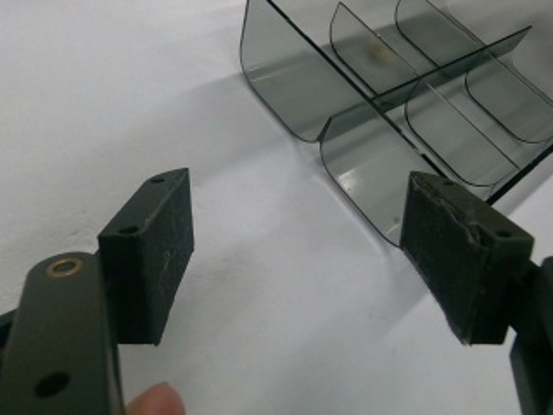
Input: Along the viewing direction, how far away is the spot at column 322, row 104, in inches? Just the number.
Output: 5.8
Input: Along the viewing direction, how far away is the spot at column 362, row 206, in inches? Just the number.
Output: 6.4
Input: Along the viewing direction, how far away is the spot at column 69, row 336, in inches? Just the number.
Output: 2.2
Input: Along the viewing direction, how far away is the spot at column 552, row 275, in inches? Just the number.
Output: 2.7
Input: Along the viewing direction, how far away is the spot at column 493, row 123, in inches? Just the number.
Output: 8.4
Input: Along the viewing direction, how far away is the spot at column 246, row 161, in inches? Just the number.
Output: 6.4
